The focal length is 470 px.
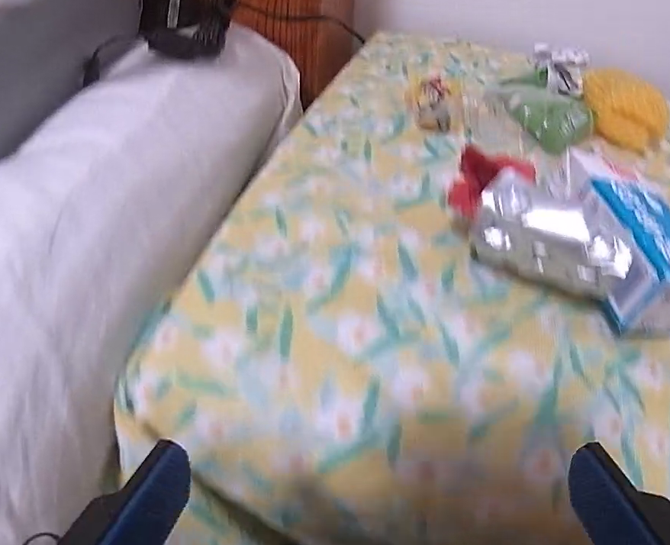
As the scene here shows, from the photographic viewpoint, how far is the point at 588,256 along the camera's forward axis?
18.3 cm

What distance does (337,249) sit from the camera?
9.68 inches

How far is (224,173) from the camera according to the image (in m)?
0.296

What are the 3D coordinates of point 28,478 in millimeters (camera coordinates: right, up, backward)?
(-125, -77, -145)

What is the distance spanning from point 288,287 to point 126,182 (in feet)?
0.350

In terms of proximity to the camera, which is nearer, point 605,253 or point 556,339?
point 605,253

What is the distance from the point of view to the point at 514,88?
1.242 feet

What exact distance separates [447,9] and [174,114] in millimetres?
408

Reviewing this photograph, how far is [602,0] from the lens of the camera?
0.445 meters

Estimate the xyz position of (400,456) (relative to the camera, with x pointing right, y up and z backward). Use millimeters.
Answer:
(25, -72, -172)

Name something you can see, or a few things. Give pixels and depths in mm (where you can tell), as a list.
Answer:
- small wrapper (433,101): 329 mm
- red wrapper (479,178)
- green packet (544,117): 338 mm
- crumpled silver foil pack (540,239): 195 mm
- floral yellow cloth (388,315): 216 mm

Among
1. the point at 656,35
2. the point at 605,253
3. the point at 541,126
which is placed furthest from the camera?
the point at 656,35

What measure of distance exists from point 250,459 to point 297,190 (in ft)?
0.526

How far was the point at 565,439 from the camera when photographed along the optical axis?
0.171 meters

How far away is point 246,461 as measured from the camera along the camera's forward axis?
0.185 meters

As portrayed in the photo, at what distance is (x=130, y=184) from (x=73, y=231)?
0.150ft

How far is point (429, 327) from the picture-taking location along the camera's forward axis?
21.1 cm

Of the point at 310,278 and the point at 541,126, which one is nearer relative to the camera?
the point at 310,278
